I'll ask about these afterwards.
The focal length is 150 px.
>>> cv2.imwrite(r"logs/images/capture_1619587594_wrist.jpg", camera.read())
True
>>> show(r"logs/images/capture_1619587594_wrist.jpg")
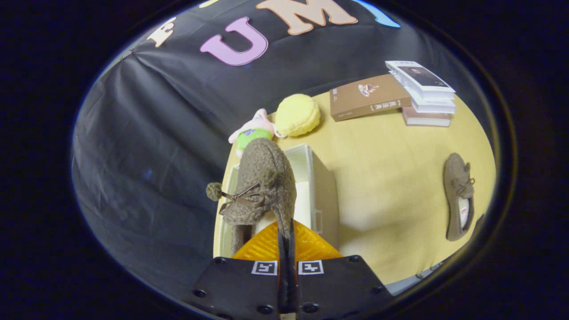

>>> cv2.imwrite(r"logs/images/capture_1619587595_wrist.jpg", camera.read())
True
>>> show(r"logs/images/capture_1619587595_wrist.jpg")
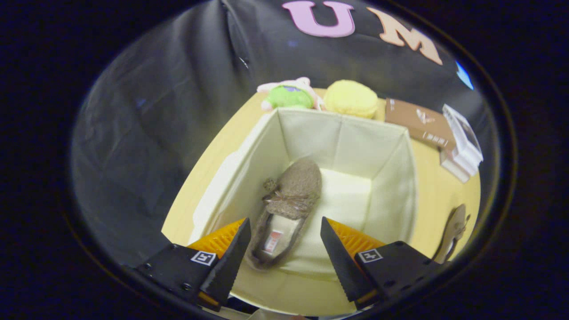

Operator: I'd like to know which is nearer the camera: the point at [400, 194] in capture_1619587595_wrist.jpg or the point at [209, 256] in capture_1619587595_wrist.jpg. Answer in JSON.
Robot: {"value": "point at [209, 256] in capture_1619587595_wrist.jpg"}
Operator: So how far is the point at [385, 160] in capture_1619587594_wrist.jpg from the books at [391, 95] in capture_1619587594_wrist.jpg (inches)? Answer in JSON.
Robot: {"value_in": 9.1}
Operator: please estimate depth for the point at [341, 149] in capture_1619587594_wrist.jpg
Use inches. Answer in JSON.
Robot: {"value_in": 15.9}
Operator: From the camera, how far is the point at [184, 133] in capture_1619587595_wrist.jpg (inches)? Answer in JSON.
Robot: {"value_in": 22.9}
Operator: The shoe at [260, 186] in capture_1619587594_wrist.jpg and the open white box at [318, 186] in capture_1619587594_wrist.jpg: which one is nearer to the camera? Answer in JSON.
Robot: {"value": "shoe"}
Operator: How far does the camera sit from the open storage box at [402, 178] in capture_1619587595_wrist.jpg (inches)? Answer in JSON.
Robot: {"value_in": 5.4}
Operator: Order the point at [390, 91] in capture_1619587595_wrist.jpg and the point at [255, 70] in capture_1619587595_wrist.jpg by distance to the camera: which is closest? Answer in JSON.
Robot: {"value": "point at [390, 91] in capture_1619587595_wrist.jpg"}
